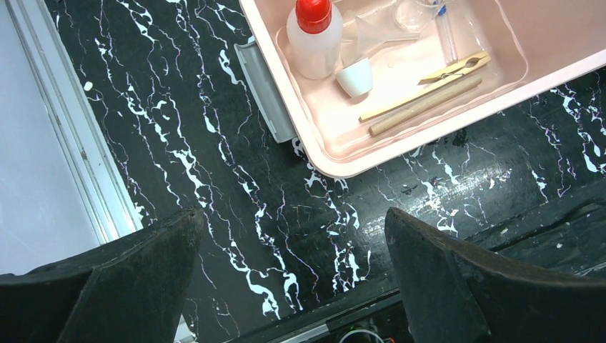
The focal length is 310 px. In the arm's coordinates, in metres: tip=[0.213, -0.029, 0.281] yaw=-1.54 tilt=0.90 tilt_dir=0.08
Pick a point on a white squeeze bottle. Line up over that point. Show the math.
White squeeze bottle: pixel (314, 24)
Going straight down, the gripper lands at: (307, 192)
Gap right in the picture ≈ 0.011 m
Gap up in the picture ≈ 0.161 m
Picture right, in the arm's axes = (cos(yaw), sin(yaw)) = (cos(-1.54), sin(-1.54)) = (0.031, -1.000)
Picture up, in the arm's axes = (-sin(yaw), cos(yaw)) = (1.000, 0.031)
Move = gap right × picture right + gap up × picture up = 0.011 × (0.031, -1.000) + 0.161 × (1.000, 0.031) = (0.161, -0.006) m
Target = tip + move = (0.213, -0.029) + (0.161, -0.006) = (0.374, -0.035) m
Length of the move = √(0.161² + (-0.006)²) = 0.161 m
Lined up already (within 0.02 m)? 0.161 ≥ 0.02, so no
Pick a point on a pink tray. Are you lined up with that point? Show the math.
Pink tray: pixel (542, 37)
Going straight down, the gripper lands at: (307, 192)
Gap right in the picture ≈ 0.248 m
Gap up in the picture ≈ 0.164 m
Picture right, in the arm's axes = (cos(yaw), sin(yaw)) = (cos(-1.54), sin(-1.54)) = (0.031, -1.000)
Picture up, in the arm's axes = (-sin(yaw), cos(yaw)) = (1.000, 0.031)
Move = gap right × picture right + gap up × picture up = 0.248 × (0.031, -1.000) + 0.164 × (1.000, 0.031) = (0.172, -0.243) m
Target = tip + move = (0.213, -0.029) + (0.172, -0.243) = (0.385, -0.272) m
Length of the move = √(0.172² + (-0.243)²) = 0.298 m
Lined up (within 0.02 m)? 0.298 ≥ 0.02, so no
